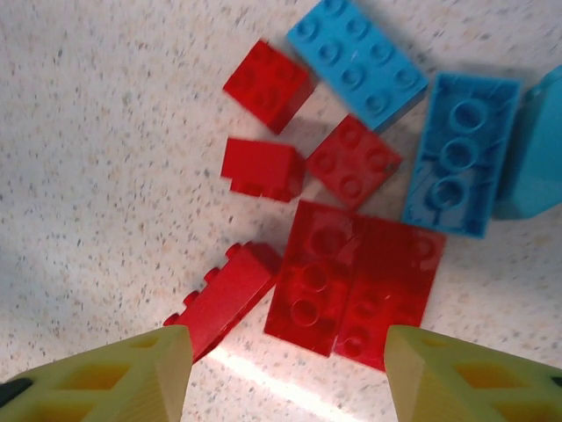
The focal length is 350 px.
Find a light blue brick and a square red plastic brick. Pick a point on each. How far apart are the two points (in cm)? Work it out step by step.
Light blue brick: pixel (349, 53), depth ≈ 15.4 cm
Square red plastic brick: pixel (352, 162), depth ≈ 15.2 cm
Gap across the image ≈ 4.9 cm
Depth gap = 15.4 - 15.2 = 0.2 cm
Straight-line distance = √(gap across the image² + depth gap²) = √(4.9² + 0.2²) = 4.9 cm
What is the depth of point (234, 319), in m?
0.16
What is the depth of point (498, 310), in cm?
15.2
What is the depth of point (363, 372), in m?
0.17
